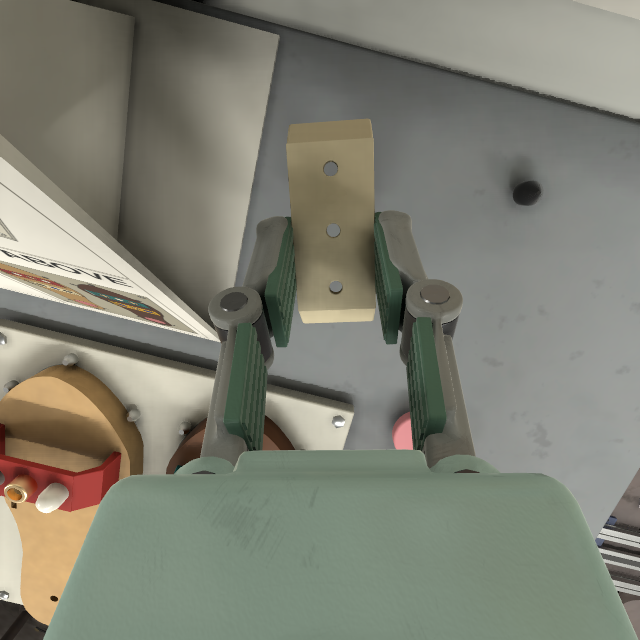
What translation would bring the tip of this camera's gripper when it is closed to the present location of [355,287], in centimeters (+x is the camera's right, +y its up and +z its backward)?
(0.8, -0.8, -0.6)

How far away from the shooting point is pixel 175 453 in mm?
265

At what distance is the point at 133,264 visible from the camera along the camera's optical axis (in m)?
0.114

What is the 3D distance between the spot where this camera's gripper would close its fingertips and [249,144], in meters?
0.139

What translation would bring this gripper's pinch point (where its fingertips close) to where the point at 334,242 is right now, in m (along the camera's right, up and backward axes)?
(0.000, 0.008, -0.001)

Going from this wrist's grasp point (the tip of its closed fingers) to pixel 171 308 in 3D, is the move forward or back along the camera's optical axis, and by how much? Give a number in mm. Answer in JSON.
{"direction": "forward", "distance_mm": 37}

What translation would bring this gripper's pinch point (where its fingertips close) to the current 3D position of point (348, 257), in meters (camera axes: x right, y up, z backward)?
(0.005, 0.003, -0.003)

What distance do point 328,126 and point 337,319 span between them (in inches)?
2.83

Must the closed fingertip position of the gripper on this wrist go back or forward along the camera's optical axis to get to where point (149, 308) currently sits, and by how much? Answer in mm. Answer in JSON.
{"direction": "forward", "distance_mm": 54}

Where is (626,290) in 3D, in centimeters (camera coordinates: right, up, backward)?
(20.4, 2.0, -24.8)

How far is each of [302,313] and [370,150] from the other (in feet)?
0.208

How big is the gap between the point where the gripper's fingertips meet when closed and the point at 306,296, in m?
0.017

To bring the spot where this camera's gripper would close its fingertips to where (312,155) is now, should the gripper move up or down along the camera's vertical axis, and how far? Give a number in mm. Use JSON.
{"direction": "up", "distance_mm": 37}

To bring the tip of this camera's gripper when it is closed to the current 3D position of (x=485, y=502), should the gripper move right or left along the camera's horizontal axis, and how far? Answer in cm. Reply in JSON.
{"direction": "right", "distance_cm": 1.8}

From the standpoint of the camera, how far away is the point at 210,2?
21.5 centimetres

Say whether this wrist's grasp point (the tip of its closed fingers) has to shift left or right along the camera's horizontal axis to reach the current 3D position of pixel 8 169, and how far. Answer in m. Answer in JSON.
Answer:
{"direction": "left", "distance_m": 0.060}

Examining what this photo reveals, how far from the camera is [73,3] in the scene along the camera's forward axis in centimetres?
16.9

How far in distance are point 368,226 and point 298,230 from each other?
0.025 meters

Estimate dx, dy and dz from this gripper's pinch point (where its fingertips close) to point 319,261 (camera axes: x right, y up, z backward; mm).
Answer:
(-5, 2, -4)

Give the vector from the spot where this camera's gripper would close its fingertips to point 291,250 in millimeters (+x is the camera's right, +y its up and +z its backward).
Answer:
(-16, 5, 0)
